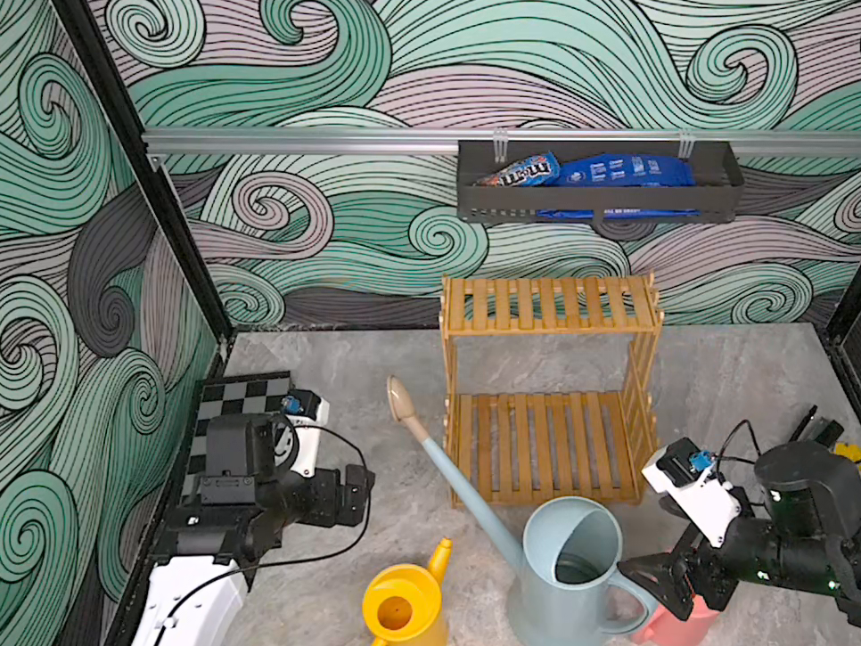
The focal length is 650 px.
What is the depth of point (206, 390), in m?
1.090
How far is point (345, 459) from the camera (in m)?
1.050
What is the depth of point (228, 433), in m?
0.589
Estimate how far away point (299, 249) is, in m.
1.139
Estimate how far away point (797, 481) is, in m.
0.478
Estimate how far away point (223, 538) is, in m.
0.532
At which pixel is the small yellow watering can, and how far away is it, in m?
(405, 624), 0.759 m
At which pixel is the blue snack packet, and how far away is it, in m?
(674, 170), 0.940 m
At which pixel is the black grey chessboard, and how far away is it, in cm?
(261, 395), 108.8 cm
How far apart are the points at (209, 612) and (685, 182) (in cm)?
81.3
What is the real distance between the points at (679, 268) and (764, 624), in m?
0.616
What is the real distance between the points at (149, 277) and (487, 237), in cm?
55.6
